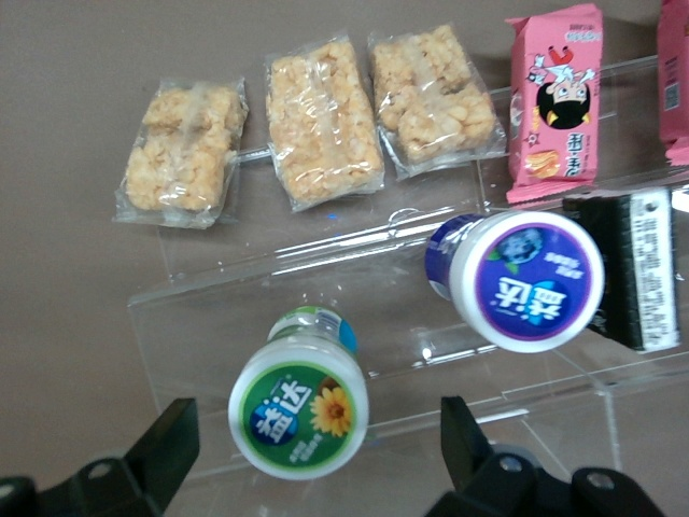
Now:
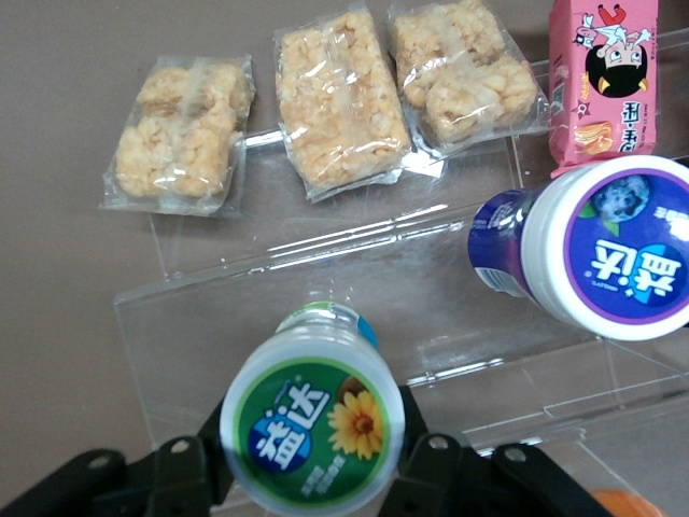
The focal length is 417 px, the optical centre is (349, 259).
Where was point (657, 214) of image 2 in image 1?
[547, 258]
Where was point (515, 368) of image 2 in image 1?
[477, 360]
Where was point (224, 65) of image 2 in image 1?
[220, 89]
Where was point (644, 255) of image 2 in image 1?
[536, 289]
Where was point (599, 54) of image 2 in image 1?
[548, 91]
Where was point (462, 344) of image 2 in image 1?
[431, 337]
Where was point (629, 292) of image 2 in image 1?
[524, 316]
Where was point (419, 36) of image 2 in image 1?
[394, 65]
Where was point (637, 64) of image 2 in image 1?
[582, 99]
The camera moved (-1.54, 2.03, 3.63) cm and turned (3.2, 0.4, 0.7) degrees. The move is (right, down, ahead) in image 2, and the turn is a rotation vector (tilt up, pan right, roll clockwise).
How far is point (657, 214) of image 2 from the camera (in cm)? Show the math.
Match in image 1: (547, 258)
Lens distortion: small
Without the rotation = (547, 258) rotated by (-3.2, -0.4, -0.7) degrees = (544, 279)
Disparity in x = 544 - 657 = -113 px
Pixels from centre = 544 - 349 = 195 px
Depth = (focal length * move right - pixels from centre * move ahead) / disparity = (417 * (-1.54) - 195 * 3.63) / (-113) = (-642.18 - 707.85) / (-113) = -1350.03 / (-113) = 11.9 cm
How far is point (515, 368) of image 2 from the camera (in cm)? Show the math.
Match in image 1: (477, 360)
Lens distortion: small
Without the rotation = (477, 360) rotated by (-3.2, -0.4, -0.7) degrees = (477, 383)
Disparity in x = 477 - 515 = -38 px
Pixels from centre = 477 - 349 = 128 px
Depth = (focal length * move right - pixels from centre * move ahead) / disparity = (417 * (-1.54) - 128 * 3.63) / (-38) = (-642.18 - 464.64) / (-38) = -1106.82 / (-38) = 29.1 cm
